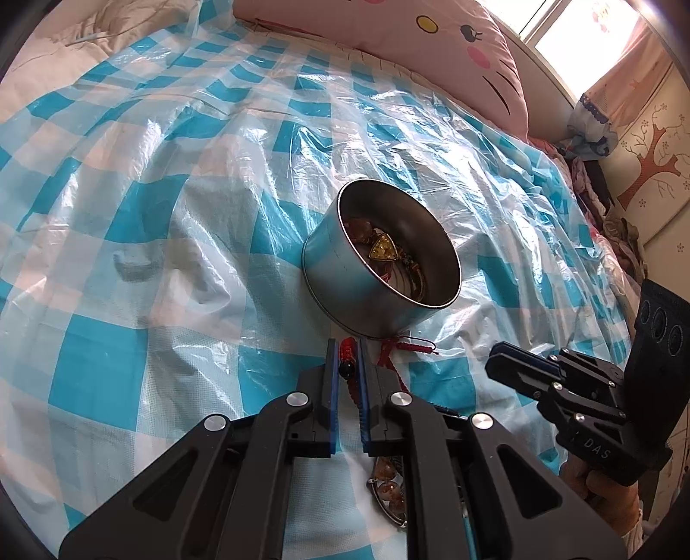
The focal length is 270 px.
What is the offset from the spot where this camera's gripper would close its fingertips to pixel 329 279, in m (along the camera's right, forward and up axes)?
(-0.007, 0.018, 0.036)

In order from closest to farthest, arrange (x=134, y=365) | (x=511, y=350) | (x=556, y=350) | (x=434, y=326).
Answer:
(x=134, y=365), (x=511, y=350), (x=434, y=326), (x=556, y=350)

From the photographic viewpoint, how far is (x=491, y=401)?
17.2cm

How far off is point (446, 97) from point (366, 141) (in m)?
0.523

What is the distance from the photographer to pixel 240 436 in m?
0.067

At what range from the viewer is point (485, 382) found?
0.181 meters

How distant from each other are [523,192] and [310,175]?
1.750ft

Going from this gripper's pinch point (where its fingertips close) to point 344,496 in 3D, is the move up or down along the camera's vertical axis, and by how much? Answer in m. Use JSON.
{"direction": "down", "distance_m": 0.069}

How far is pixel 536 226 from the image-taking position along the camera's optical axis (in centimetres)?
38.3

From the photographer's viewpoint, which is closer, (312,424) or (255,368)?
(312,424)

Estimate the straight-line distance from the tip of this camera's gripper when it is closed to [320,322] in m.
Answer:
0.030

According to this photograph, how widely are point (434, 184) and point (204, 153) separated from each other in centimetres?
24.8

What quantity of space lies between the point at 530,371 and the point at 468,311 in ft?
0.320

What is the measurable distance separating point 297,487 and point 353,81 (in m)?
0.628

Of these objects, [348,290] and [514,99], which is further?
[514,99]

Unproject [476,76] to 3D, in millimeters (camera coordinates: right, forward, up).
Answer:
(418, 565, 640)

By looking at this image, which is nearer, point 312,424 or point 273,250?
point 312,424

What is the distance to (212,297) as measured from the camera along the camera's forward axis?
130 millimetres

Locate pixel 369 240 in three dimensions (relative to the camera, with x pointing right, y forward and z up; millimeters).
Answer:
(20, 198, 30)

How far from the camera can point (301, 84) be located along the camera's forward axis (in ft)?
1.102

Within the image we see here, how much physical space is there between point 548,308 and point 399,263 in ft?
0.749

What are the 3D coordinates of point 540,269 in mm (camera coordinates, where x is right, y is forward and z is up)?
(274, 295, 16)

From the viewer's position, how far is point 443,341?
191 millimetres

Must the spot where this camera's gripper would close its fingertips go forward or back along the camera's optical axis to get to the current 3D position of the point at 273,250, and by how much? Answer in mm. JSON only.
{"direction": "forward", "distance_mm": 30}

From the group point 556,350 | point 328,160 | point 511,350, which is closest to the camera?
point 511,350

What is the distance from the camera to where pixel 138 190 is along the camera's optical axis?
145 millimetres

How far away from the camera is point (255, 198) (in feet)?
0.549
